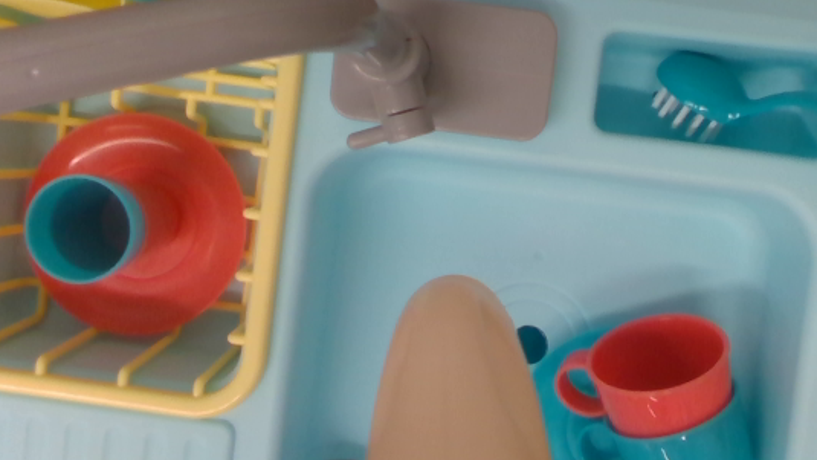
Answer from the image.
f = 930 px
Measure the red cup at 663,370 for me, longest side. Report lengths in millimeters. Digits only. 77
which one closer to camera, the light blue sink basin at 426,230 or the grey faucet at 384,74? grey faucet
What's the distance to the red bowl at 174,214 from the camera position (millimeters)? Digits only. 416
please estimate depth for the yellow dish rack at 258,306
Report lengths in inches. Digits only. 14.5
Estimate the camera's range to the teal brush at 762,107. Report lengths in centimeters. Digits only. 37.0
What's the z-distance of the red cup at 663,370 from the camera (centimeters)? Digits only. 40.8
